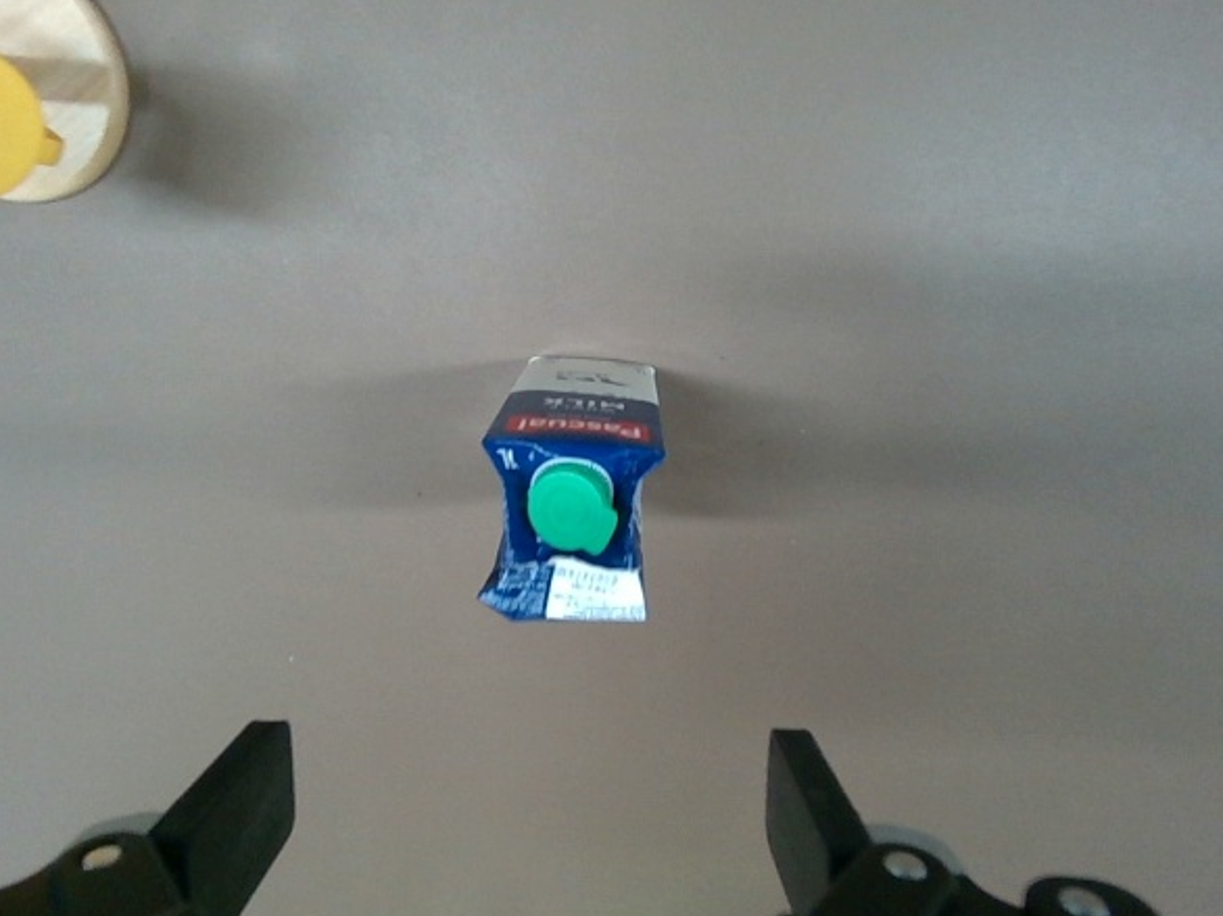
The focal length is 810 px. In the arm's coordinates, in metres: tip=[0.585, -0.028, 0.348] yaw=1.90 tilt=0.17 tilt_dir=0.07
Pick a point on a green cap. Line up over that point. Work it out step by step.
Green cap: at (572, 516)
Spot straight below the gripper: (571, 537)
Gap right in the picture ≈ 0.000 m
Gap up in the picture ≈ 0.009 m
Picture right, in the arm's axes = (cos(yaw), sin(yaw)) = (cos(1.90), sin(1.90)) = (-0.323, 0.946)
Picture up, in the arm's axes = (-sin(yaw), cos(yaw)) = (-0.946, -0.323)
Move = gap right · picture right + gap up · picture up = 0.000 · (-0.323, 0.946) + 0.009 · (-0.946, -0.323) = (-0.009, -0.003) m
Goal = tip + move = (0.585, -0.028) + (-0.009, -0.003) = (0.576, -0.031) m
Distance to move = √((-0.009)² + (-0.003)²) = 0.009 m
Lined up already (within 0.02 m)? 0.009 < 0.02, so yes
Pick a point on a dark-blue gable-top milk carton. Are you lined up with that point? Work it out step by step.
Dark-blue gable-top milk carton: at (572, 443)
Spot straight below the gripper: (571, 537)
Gap right in the picture ≈ 0.000 m
Gap up in the picture ≈ 0.033 m
Picture right, in the arm's axes = (cos(yaw), sin(yaw)) = (cos(1.90), sin(1.90)) = (-0.323, 0.946)
Picture up, in the arm's axes = (-sin(yaw), cos(yaw)) = (-0.946, -0.323)
Move = gap right · picture right + gap up · picture up = 0.000 · (-0.323, 0.946) + 0.033 · (-0.946, -0.323) = (-0.031, -0.011) m
Goal = tip + move = (0.585, -0.028) + (-0.031, -0.011) = (0.554, -0.039) m
Distance to move = √((-0.031)² + (-0.011)²) = 0.033 m
Lined up (within 0.02 m)? 0.033 ≥ 0.02, so no
